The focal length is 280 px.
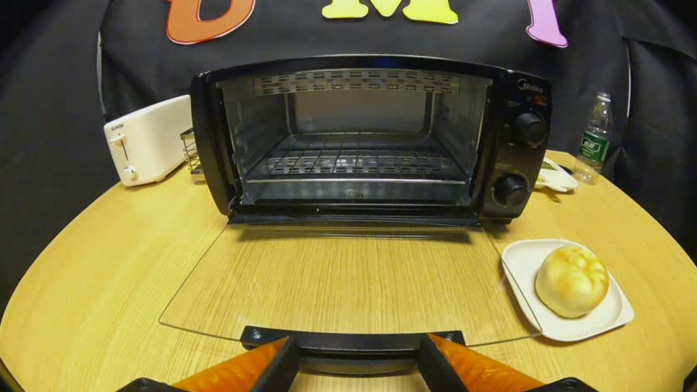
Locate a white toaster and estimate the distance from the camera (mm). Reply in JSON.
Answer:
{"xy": [150, 139], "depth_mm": 361}

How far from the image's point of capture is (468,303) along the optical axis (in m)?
0.179

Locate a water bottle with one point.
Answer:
[595,137]

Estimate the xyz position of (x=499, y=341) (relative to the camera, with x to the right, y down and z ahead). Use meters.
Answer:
(0.105, 0.113, 0.143)

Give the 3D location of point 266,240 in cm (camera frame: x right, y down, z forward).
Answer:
(-8.2, 4.9, 25.9)

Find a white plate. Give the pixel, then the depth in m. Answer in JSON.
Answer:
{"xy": [531, 255], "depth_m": 0.218}

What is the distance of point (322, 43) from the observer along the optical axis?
1.670ft

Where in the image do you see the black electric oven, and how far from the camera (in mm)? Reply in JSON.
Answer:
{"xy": [368, 136], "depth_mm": 409}

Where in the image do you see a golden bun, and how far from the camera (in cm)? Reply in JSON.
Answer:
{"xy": [573, 282], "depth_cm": 13.9}

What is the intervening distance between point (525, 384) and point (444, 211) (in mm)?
202

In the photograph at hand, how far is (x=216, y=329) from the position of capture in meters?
0.165

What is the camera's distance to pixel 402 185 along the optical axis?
0.258 meters

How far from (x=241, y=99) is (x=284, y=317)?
8.95 inches

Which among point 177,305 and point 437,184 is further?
point 437,184

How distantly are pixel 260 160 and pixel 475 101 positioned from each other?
0.780ft

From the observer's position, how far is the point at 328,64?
188 mm

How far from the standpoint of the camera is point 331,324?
0.170 meters

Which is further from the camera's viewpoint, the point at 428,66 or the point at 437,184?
the point at 437,184

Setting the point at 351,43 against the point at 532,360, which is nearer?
the point at 532,360

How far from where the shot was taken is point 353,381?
0.426ft

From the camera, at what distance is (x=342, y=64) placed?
7.40 inches

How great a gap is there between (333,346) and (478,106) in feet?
0.786
